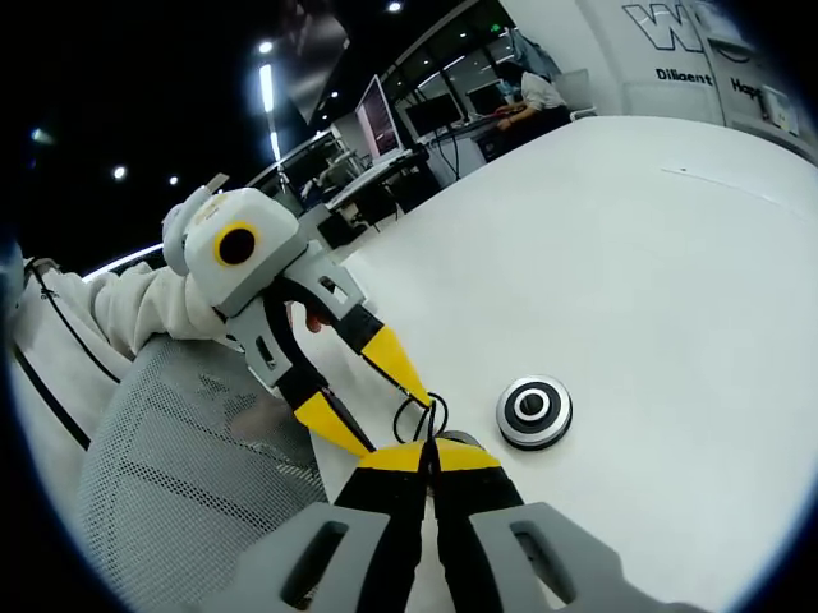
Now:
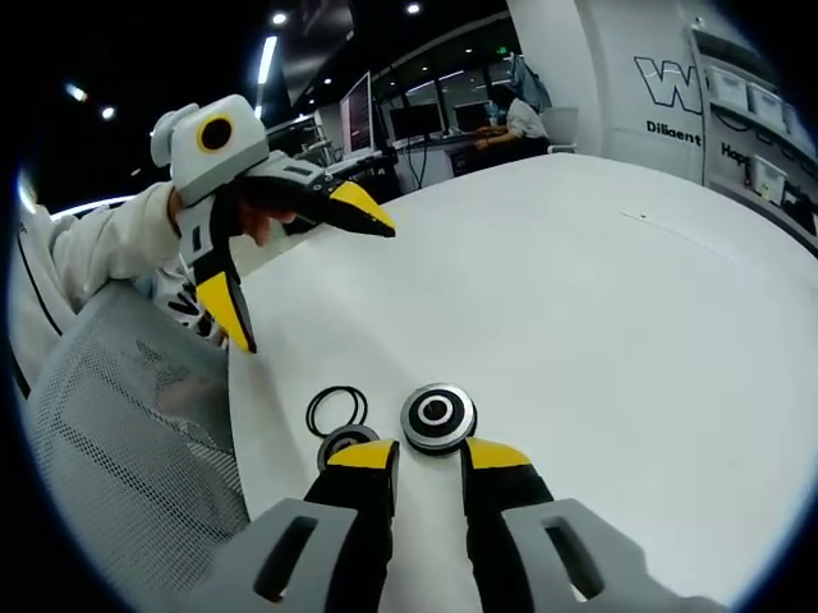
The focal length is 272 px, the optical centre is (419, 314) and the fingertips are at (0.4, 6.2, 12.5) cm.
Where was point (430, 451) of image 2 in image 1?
[530, 447]
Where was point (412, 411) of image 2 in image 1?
[507, 409]
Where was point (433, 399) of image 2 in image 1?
[528, 393]
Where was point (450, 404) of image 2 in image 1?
[546, 396]
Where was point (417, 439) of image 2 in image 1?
[515, 437]
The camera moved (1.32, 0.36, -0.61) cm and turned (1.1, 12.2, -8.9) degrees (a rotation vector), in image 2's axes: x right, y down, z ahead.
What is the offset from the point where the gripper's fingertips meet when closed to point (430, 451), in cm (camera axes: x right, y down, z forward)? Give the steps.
Match in image 1: (530, 447)
Lens distortion: too large to triangulate
Estimated depth ≈ 13.3 cm
Right of the camera ≈ 0.6 cm
Down from the camera ≈ 7.4 cm
Offset = (right, down, depth) − fingertips = (0.6, 7.4, 13.3) − (0.4, 6.2, 12.5) = (0.2, 1.2, 0.8) cm
Between the fingers? maybe
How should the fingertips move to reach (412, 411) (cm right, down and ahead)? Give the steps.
Match in image 1: (507, 409)
Lens distortion: too large to triangulate
Estimated depth ≈ 14.5 cm
Right of the camera ≈ -0.4 cm
Down from the camera ≈ 5.4 cm
Offset = (right, down, depth) − fingertips = (-0.4, 5.4, 14.5) − (0.4, 6.2, 12.5) = (-0.8, -0.8, 2.0) cm
Between the fingers? no
